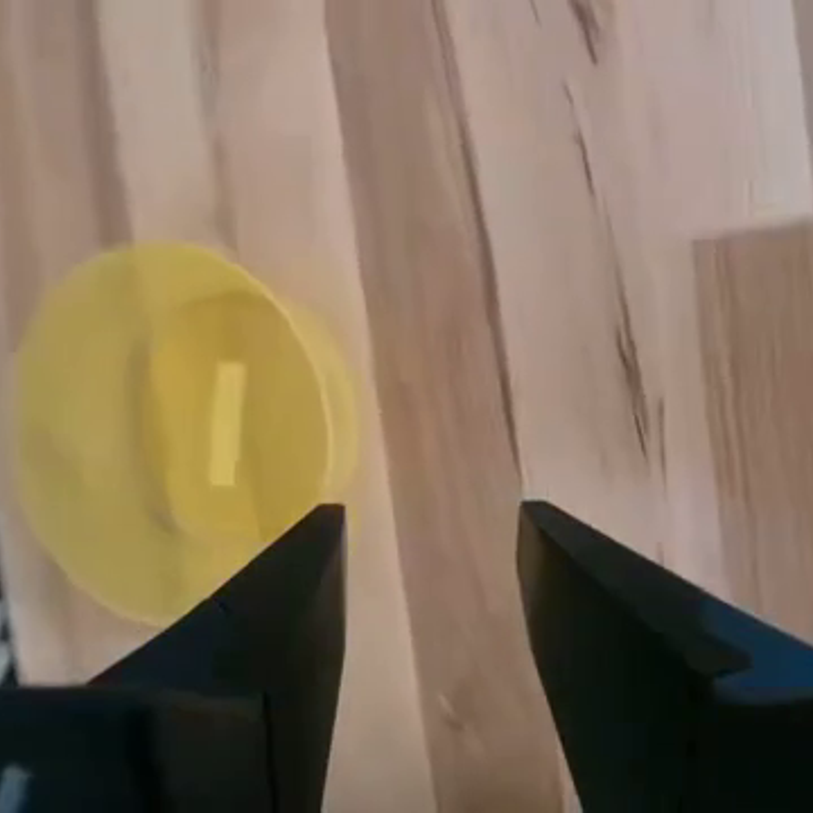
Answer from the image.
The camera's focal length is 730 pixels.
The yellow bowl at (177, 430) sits 18.5 cm from the gripper's fingertips.
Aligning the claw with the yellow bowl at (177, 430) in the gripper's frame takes 8.4 cm left and 4.9 cm down.
